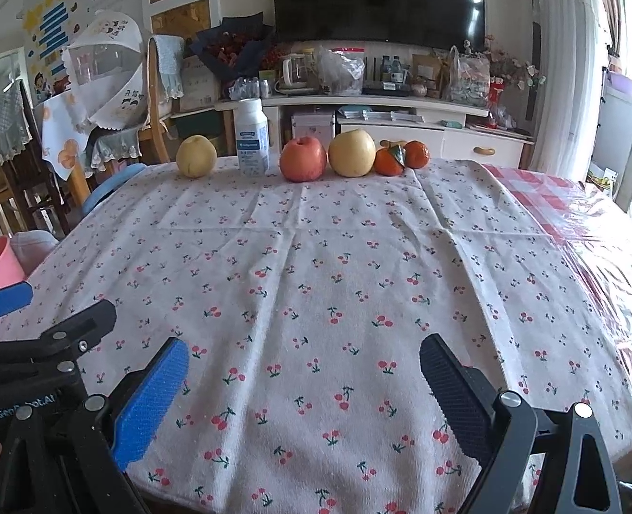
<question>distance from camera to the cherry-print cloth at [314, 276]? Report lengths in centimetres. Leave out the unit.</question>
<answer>29.2</answer>
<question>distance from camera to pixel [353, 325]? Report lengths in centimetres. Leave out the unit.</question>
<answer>24.4</answer>
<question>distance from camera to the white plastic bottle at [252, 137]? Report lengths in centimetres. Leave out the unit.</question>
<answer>45.4</answer>
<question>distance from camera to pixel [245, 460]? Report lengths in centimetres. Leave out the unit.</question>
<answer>15.4</answer>
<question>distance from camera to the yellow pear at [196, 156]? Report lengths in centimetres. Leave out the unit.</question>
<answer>48.3</answer>
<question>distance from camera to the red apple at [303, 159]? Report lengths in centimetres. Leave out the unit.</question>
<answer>43.8</answer>
